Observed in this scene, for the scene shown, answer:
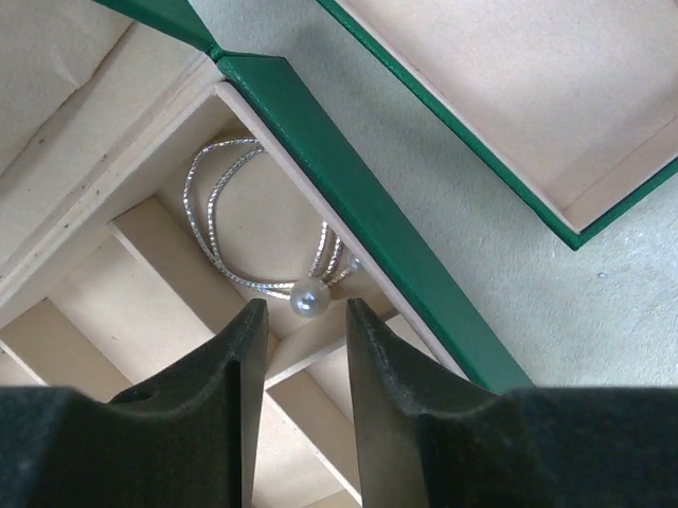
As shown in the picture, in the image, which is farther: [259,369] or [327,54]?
[327,54]

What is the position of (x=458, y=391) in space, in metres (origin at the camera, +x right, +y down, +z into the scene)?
(0.020, 0.023, 0.077)

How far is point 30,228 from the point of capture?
12.6 centimetres

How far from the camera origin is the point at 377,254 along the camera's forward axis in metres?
0.116

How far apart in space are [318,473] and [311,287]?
0.103 m

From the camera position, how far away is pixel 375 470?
85 mm

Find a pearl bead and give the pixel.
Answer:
(311, 298)

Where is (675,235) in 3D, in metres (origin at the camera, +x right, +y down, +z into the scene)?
(0.115, -0.006, 0.163)

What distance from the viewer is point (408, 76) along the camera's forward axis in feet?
0.442

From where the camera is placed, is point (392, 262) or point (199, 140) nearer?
point (392, 262)

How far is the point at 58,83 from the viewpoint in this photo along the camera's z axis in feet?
0.337

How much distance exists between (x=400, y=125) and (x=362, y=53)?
27mm

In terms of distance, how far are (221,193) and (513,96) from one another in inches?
4.18

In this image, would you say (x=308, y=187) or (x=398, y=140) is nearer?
(x=308, y=187)

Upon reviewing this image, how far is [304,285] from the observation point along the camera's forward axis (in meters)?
0.175

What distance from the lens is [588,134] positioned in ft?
0.508

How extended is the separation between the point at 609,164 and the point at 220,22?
0.457ft

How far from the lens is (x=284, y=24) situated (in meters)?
0.154
